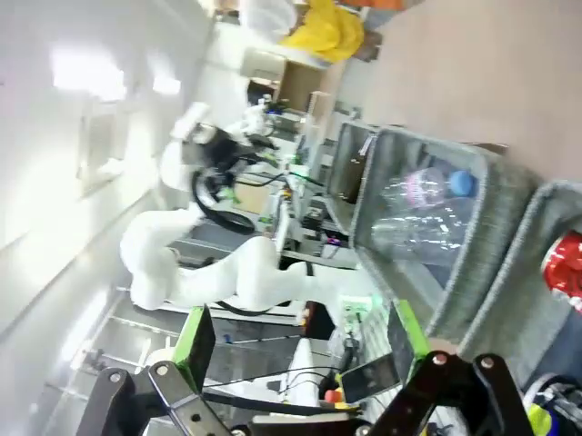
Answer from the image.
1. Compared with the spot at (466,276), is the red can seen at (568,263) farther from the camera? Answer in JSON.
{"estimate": false}
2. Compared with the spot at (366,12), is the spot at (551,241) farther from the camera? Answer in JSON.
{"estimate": false}
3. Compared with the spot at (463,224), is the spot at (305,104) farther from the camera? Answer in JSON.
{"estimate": true}
